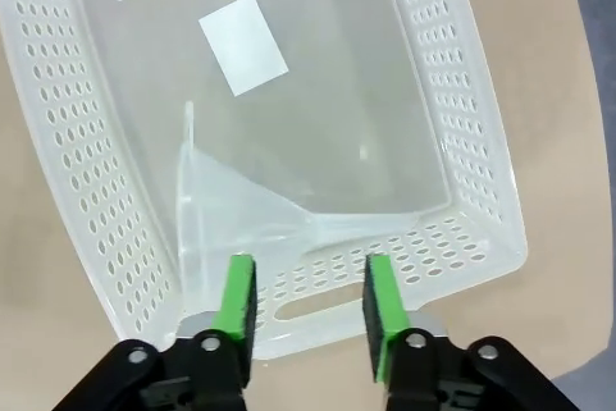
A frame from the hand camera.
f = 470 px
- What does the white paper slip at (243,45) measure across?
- To fit around the white paper slip at (243,45), the fingers should spread 35 millimetres.
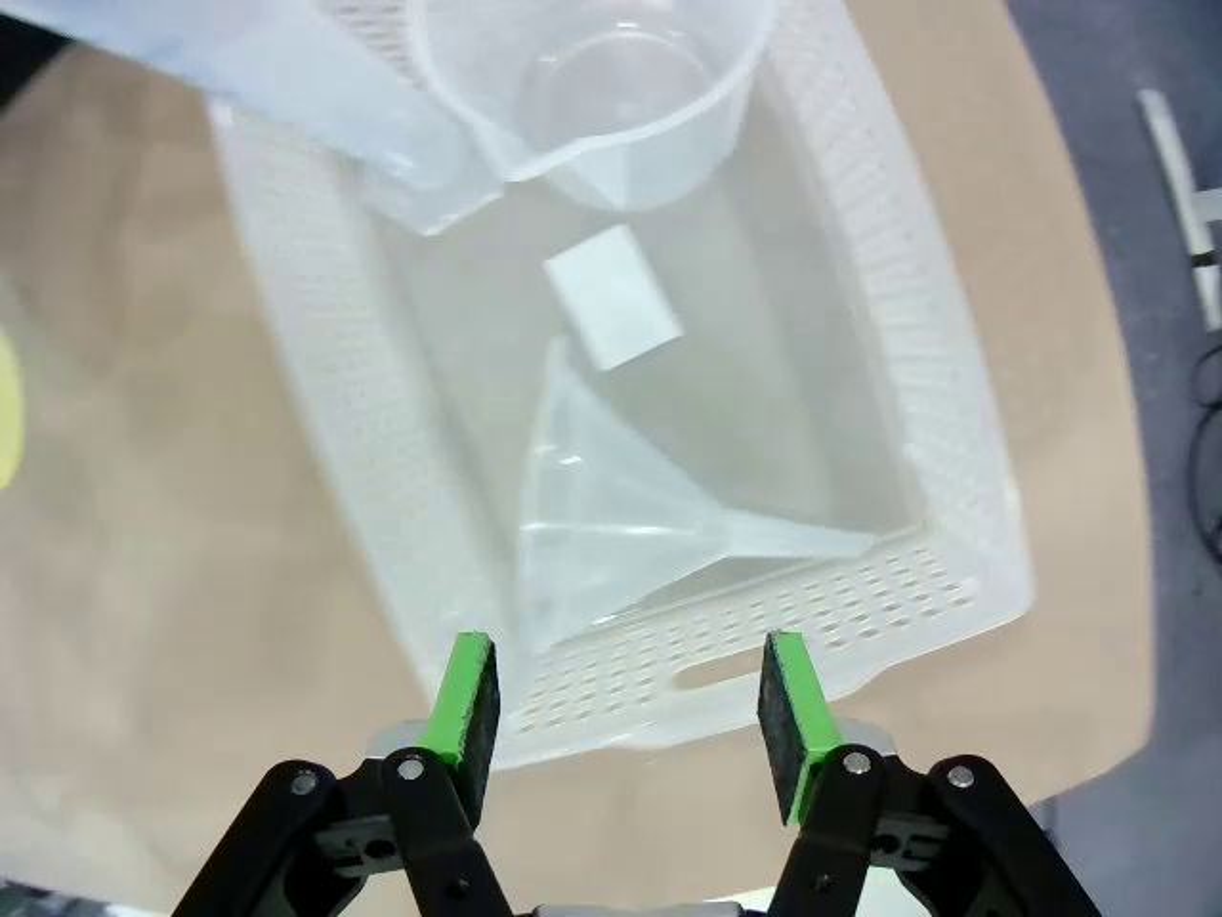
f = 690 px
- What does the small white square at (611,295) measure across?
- To fit around the small white square at (611,295), the fingers should spread 38 millimetres.
